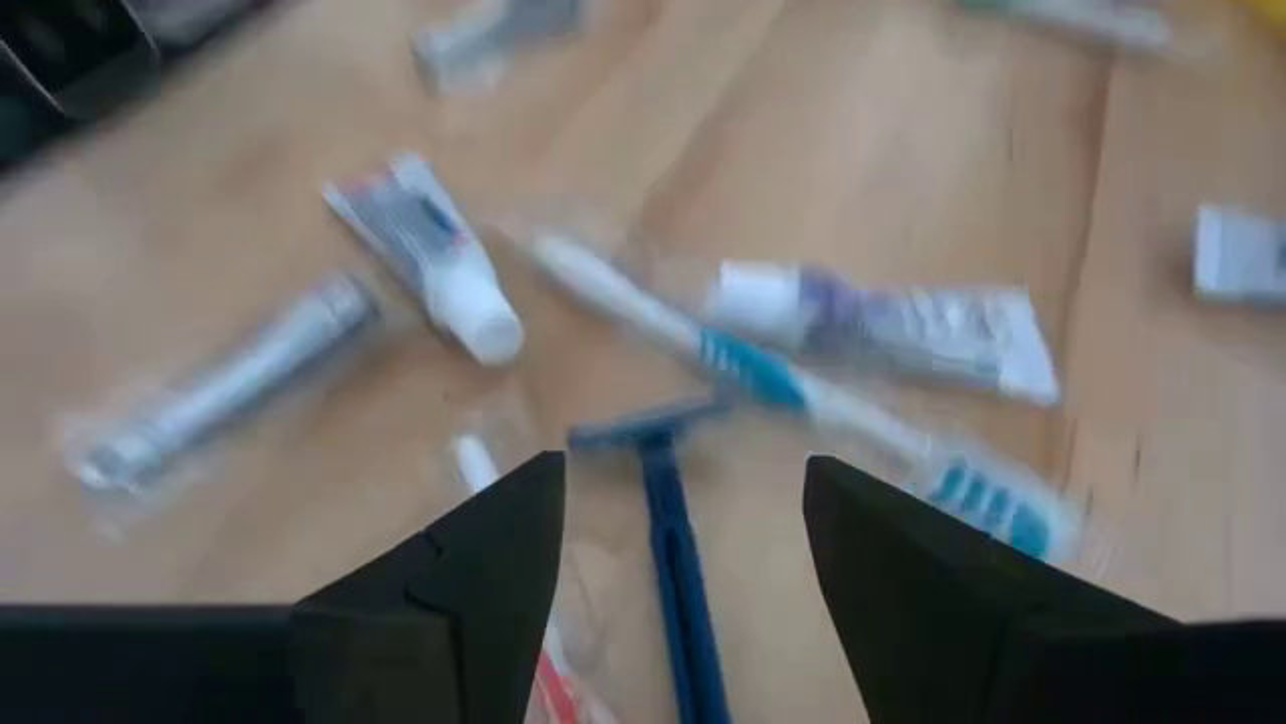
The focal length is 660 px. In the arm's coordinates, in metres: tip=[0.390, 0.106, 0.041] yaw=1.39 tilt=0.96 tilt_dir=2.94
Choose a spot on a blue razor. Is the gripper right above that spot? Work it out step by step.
Blue razor: pixel (670, 517)
Going straight down, the gripper lands at: (678, 565)
Offset right in the image ≈ -0.001 m
Offset up in the image ≈ 0.012 m
Image right, in the arm's axes = (cos(yaw), sin(yaw)) = (cos(1.39), sin(1.39)) = (0.180, 0.984)
Image up, in the arm's axes = (-sin(yaw), cos(yaw)) = (-0.984, 0.180)
Move = offset right × image right + offset up × image up = -0.001 × (0.180, 0.984) + 0.012 × (-0.984, 0.180) = (-0.012, 0.001) m
Target = tip + move = (0.390, 0.106) + (-0.012, 0.001) = (0.378, 0.107) m
Distance to move = √((-0.012)² + 0.001²) = 0.012 m
Lined up (within 0.02 m)? 0.012 < 0.02, so yes
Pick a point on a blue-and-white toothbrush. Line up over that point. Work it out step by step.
Blue-and-white toothbrush: pixel (806, 393)
Going straight down, the gripper lands at: (678, 565)
Offset right in the image ≈ 0.036 m
Offset up in the image ≈ 0.044 m
Image right, in the arm's axes = (cos(yaw), sin(yaw)) = (cos(1.39), sin(1.39)) = (0.180, 0.984)
Image up, in the arm's axes = (-sin(yaw), cos(yaw)) = (-0.984, 0.180)
Move = offset right × image right + offset up × image up = 0.036 × (0.180, 0.984) + 0.044 × (-0.984, 0.180) = (-0.037, 0.043) m
Target = tip + move = (0.390, 0.106) + (-0.037, 0.043) = (0.353, 0.149) m
Distance to move = √((-0.037)² + 0.043²) = 0.057 m
Lined up before the move (within 0.02 m)? 0.057 ≥ 0.02, so no
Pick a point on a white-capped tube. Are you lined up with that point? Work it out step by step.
White-capped tube: pixel (435, 254)
Going straight down, the gripper lands at: (678, 565)
Offset right in the image ≈ -0.064 m
Offset up in the image ≈ 0.078 m
Image right, in the arm's axes = (cos(yaw), sin(yaw)) = (cos(1.39), sin(1.39)) = (0.180, 0.984)
Image up, in the arm's axes = (-sin(yaw), cos(yaw)) = (-0.984, 0.180)
Move = offset right × image right + offset up × image up = -0.064 × (0.180, 0.984) + 0.078 × (-0.984, 0.180) = (-0.088, -0.049) m
Target = tip + move = (0.390, 0.106) + (-0.088, -0.049) = (0.302, 0.057) m
Distance to move = √((-0.088)² + (-0.049)²) = 0.101 m
Lined up (within 0.02 m)? 0.101 ≥ 0.02, so no
